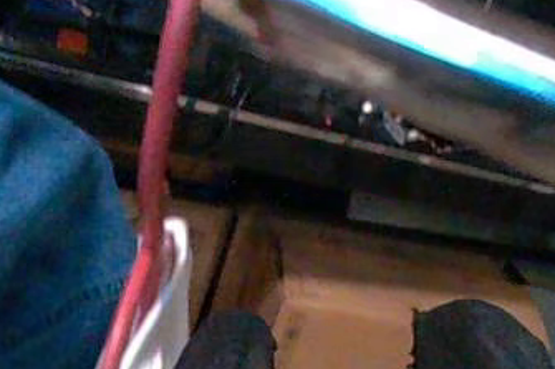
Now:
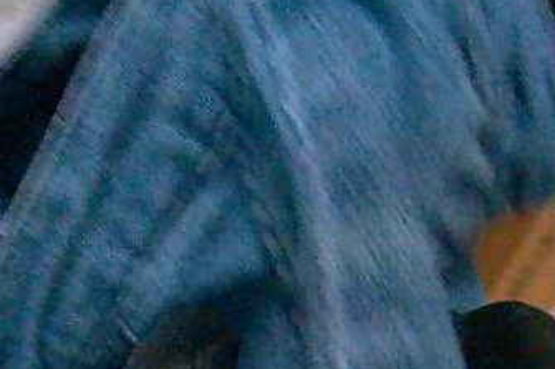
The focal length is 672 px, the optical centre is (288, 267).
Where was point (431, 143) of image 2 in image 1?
out of view
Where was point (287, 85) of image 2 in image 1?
out of view
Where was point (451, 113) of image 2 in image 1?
out of view
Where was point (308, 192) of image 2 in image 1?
out of view
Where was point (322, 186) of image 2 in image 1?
out of view
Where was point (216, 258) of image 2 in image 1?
out of view
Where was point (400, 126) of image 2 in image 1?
out of view
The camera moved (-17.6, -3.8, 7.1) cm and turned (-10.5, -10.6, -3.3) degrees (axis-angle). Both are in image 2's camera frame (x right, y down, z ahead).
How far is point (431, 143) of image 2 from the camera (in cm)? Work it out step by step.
Same point in image 1: out of view, so can't triangulate
Depth by eye ≈ 8.6 cm
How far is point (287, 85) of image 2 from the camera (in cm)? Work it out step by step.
Same point in image 1: out of view, so can't triangulate
Depth by eye ≈ 8.2 cm
